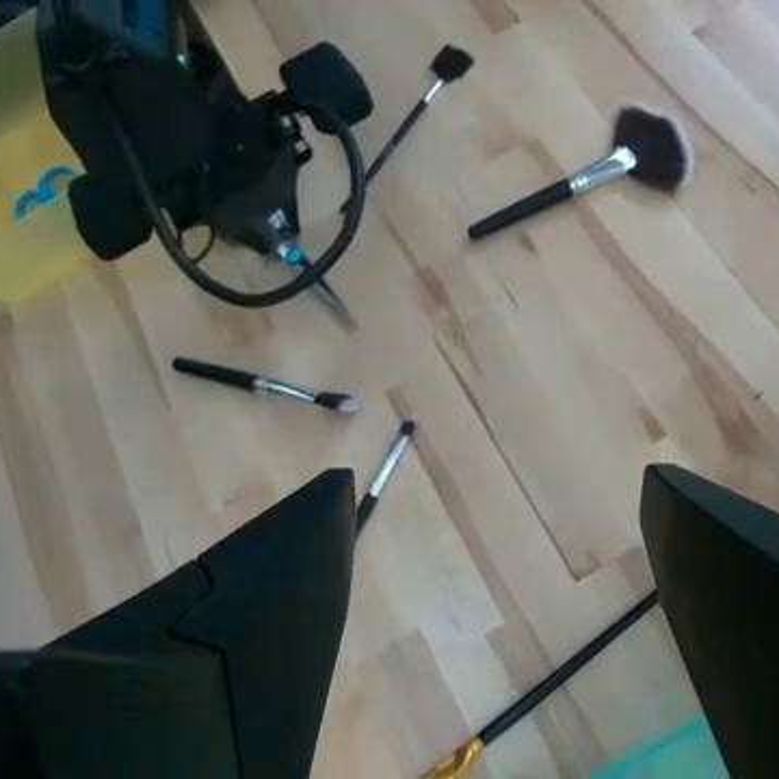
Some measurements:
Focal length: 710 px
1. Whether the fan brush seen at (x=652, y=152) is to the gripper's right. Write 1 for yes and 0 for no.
1
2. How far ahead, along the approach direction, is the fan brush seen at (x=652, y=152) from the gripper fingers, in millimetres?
384 mm
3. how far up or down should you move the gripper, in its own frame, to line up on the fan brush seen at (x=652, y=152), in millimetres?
38 mm up
